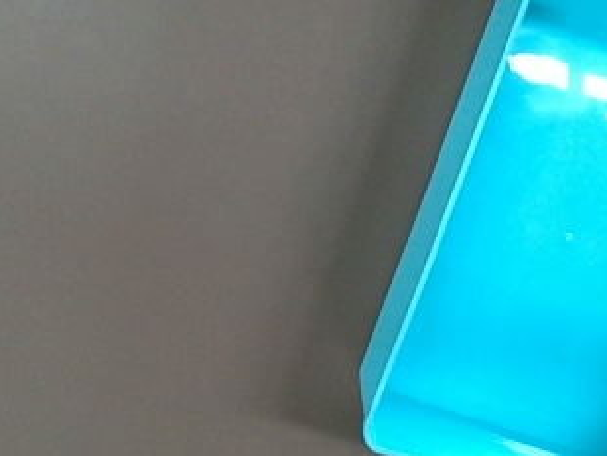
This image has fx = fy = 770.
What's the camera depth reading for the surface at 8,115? about 20.6 inches
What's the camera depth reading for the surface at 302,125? about 21.2 inches
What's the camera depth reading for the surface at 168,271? about 21.5 inches
